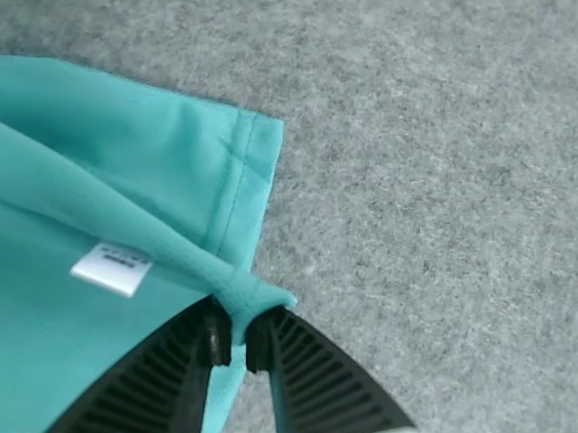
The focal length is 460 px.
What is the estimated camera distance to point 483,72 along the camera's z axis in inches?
7.89

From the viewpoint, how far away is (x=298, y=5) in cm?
19.0

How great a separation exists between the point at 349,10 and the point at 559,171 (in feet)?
0.371

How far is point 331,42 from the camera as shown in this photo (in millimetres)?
189

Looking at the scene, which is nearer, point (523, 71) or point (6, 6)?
point (6, 6)

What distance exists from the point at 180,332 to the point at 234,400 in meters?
0.071

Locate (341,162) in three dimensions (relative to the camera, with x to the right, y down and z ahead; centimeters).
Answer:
(2.1, -2.1, 18.1)

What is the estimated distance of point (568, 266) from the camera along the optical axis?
0.195 metres

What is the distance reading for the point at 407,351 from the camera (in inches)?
6.97

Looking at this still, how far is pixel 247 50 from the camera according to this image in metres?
0.180

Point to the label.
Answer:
[111,268]

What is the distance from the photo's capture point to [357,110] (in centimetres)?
18.6

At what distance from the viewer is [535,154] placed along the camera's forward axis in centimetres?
19.9

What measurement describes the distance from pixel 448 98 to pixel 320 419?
154 mm

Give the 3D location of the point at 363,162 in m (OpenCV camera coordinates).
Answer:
(0.029, -0.022, 0.182)

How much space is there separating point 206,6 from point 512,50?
0.439 ft
